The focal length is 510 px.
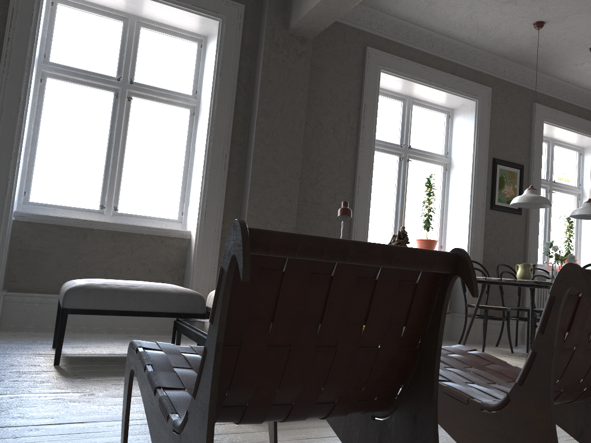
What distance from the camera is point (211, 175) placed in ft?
14.4

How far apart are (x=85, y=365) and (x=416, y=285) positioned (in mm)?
2455

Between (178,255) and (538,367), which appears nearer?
(538,367)

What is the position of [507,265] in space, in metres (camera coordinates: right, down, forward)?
(2.17, 0.51, 5.85)

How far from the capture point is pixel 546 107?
6.48m

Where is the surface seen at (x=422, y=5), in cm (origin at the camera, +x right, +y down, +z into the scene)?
(102, -210, 497)

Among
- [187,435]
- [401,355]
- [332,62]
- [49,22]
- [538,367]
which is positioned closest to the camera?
[187,435]

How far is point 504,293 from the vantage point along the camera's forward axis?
6.02m

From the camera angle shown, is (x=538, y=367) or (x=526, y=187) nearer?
(x=538, y=367)

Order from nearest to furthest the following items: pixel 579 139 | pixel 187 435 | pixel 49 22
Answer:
pixel 187 435, pixel 49 22, pixel 579 139

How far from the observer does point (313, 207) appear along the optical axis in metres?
4.88

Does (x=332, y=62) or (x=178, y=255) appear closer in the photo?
(x=178, y=255)

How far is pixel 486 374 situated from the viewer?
1826 millimetres

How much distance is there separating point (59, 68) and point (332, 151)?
248 cm

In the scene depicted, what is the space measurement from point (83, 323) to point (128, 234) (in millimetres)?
791

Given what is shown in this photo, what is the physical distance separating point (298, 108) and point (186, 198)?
4.31ft

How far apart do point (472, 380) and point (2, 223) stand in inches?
135

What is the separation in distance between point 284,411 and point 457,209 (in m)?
5.23

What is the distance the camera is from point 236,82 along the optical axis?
4538 mm

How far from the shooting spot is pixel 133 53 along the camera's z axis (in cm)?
454

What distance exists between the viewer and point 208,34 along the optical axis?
480 cm

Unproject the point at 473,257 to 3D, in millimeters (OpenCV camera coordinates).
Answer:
(1764, 408, 5782)

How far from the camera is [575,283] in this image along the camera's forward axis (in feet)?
4.03
